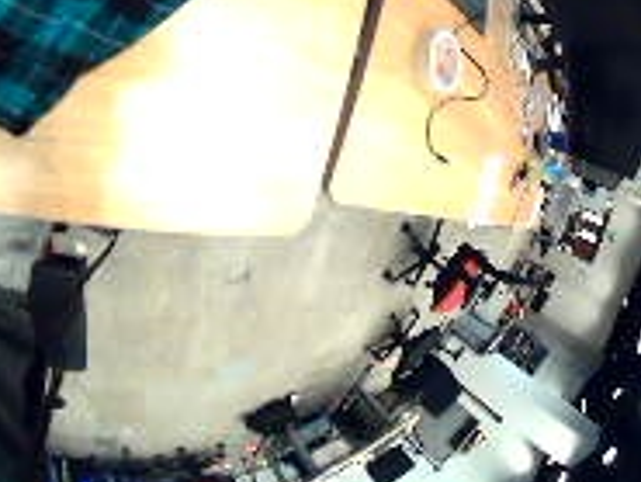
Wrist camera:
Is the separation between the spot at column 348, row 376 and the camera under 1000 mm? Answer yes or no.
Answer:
No.
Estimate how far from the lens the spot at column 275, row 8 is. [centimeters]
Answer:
18.8
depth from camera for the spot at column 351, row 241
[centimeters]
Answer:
164.2
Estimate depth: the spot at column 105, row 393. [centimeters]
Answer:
117.4
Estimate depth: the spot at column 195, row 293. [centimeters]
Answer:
120.2
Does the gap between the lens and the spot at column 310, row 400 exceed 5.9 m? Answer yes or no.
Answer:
No.
